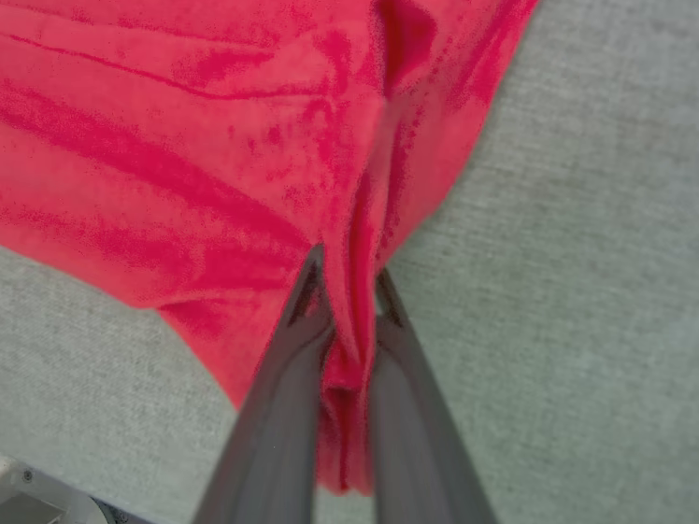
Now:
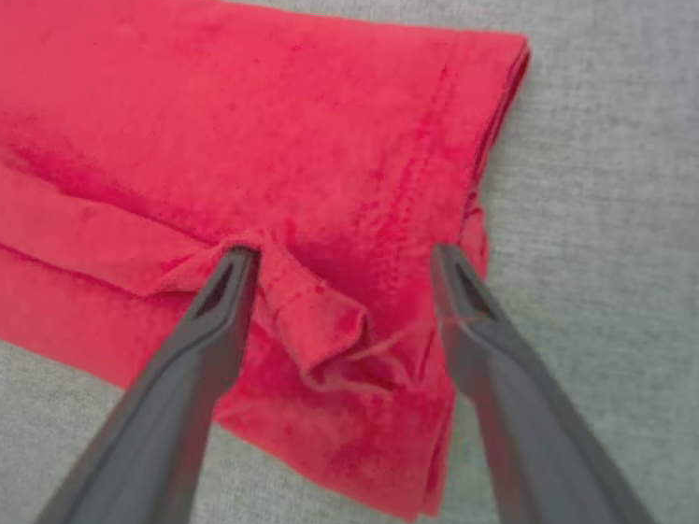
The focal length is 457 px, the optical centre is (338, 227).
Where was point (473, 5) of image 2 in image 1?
out of view
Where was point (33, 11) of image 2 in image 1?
out of view
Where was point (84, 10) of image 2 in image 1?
out of view
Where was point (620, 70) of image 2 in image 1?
out of view
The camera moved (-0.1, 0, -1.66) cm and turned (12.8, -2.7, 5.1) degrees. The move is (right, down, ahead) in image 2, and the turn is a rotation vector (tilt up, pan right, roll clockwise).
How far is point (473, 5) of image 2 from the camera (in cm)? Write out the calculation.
Same point in image 1: out of view, so can't triangulate
Depth by eye ~ 13.5 cm
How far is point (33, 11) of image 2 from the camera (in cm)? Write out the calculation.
Same point in image 1: out of view, so can't triangulate
Depth by eye ~ 16.3 cm
